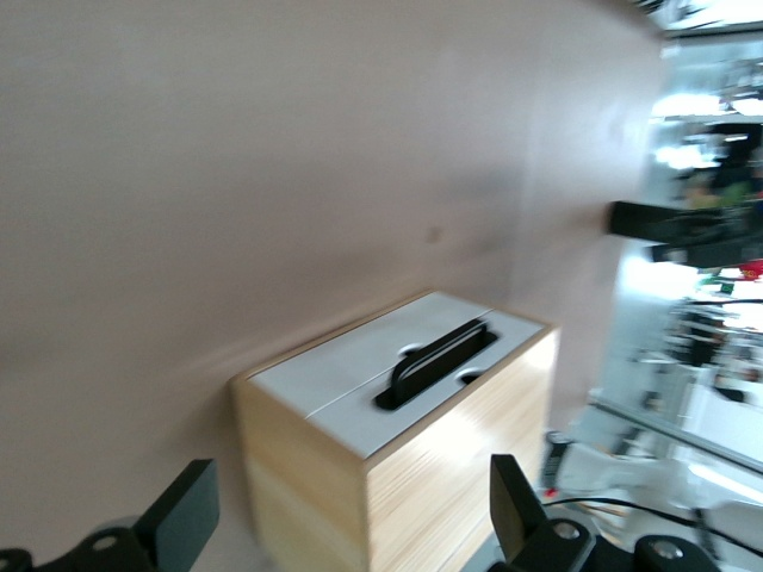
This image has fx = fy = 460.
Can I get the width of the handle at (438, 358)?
About 0.040 metres.
